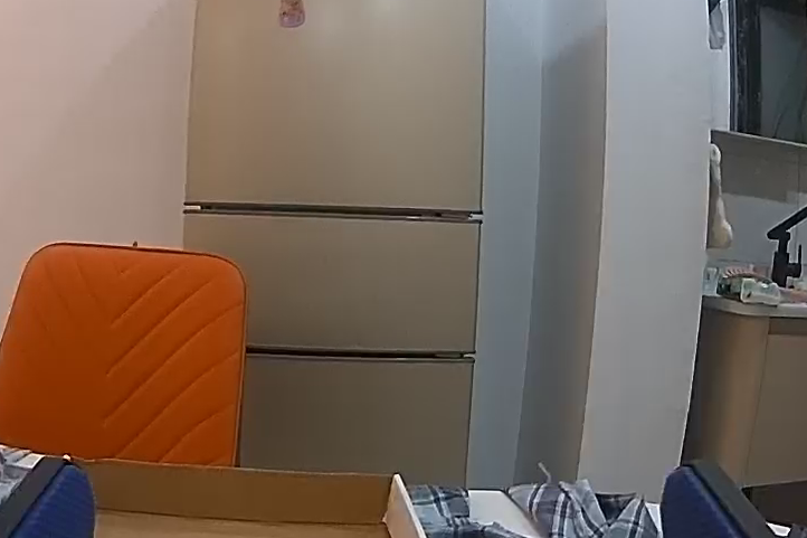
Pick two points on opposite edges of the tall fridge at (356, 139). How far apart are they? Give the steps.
Physical span: about 51.0 cm
Edges: (189, 132), (482, 145)
Span in pixels = sqrt((482 - 189)^2 + (145 - 132)^2) = 293 px
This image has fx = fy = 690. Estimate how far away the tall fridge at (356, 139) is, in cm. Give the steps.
Distance = focal length * physical span / span in pixels = 690 * 51.0 / 293 = 120.1 cm
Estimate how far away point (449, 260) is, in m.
1.187
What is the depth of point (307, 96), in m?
1.155
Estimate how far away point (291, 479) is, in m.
0.461
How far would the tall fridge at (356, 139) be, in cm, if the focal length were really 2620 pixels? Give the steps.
Distance = focal length * physical span / span in pixels = 2620 * 51.0 / 293 = 456.0 cm
